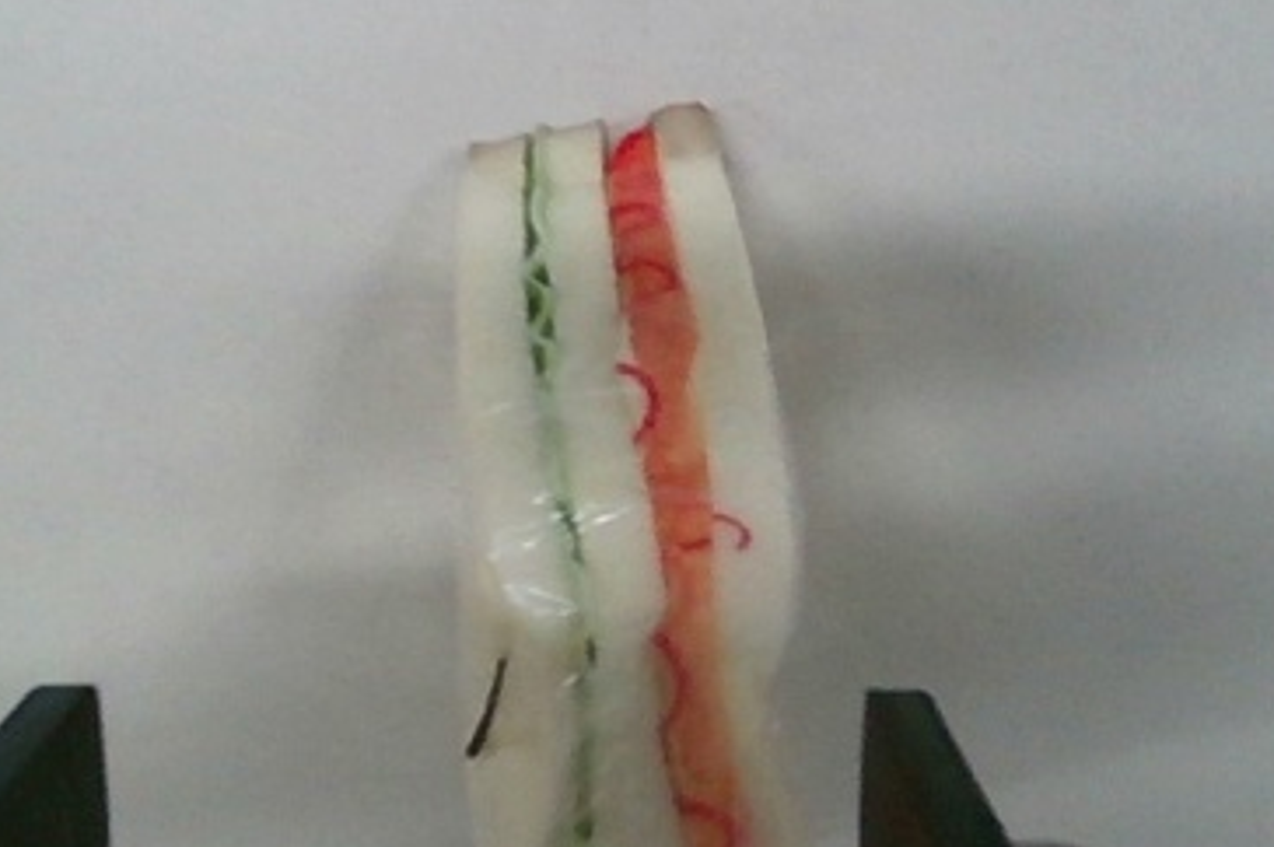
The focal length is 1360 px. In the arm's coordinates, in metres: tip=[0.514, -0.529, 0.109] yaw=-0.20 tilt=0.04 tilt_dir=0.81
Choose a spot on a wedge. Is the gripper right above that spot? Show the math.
Wedge: pixel (617, 610)
Spot straight below the gripper: (508, 571)
Offset right in the picture ≈ 0.017 m
Offset up in the picture ≈ -0.006 m
Picture right, in the arm's axes = (cos(yaw), sin(yaw)) = (cos(-0.20), sin(-0.20)) = (0.980, -0.199)
Picture up, in the arm's axes = (-sin(yaw), cos(yaw)) = (0.199, 0.980)
Move = offset right × picture right + offset up × picture up = 0.017 × (0.980, -0.199) + (-0.006) × (0.199, 0.980) = (0.015, -0.009) m
Goal = tip + move = (0.514, -0.529) + (0.015, -0.009) = (0.529, -0.538) m
Length of the move = √(0.015² + (-0.009)²) = 0.017 m
Lined up (within 0.02 m)? 0.017 < 0.02, so yes
